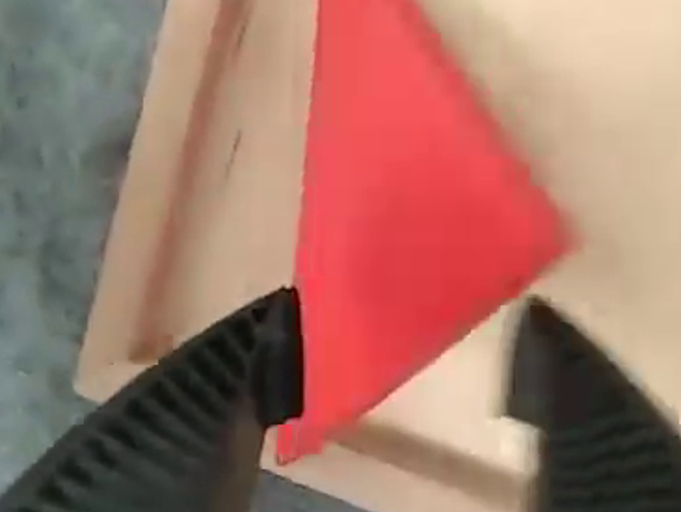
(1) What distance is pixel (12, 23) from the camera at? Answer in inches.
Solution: 6.3 in.
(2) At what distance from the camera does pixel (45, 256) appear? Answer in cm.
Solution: 16.7 cm.
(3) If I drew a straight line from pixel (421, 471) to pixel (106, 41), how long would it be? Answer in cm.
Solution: 9.8 cm.
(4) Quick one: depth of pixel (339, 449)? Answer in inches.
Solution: 6.2 in.
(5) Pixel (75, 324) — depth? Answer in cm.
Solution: 16.9 cm.
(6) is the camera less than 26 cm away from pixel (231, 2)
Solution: Yes.
